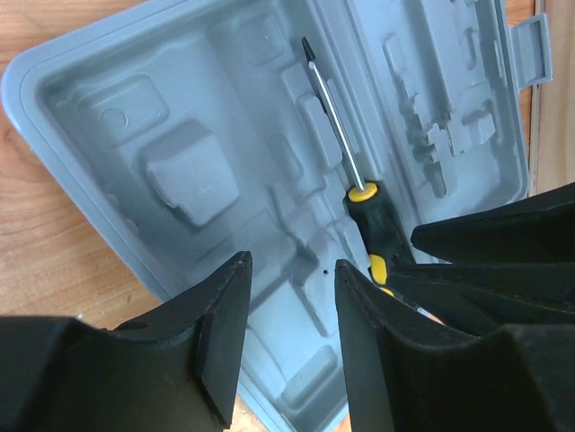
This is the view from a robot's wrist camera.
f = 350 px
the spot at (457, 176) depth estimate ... 232 millimeters
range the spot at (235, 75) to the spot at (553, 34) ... 274 millimeters
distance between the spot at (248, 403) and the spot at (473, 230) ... 123 millimeters
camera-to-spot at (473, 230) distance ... 154 millimeters
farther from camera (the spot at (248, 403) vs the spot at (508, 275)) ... the spot at (248, 403)
